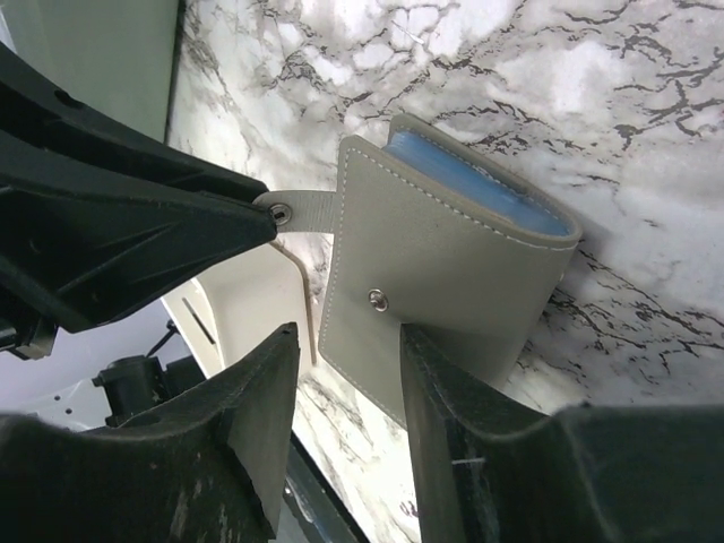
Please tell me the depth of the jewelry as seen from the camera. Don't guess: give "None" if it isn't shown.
None
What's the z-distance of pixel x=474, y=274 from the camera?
120 millimeters
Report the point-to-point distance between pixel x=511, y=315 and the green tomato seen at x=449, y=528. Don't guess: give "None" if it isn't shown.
None
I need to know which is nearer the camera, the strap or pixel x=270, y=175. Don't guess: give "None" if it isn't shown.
the strap
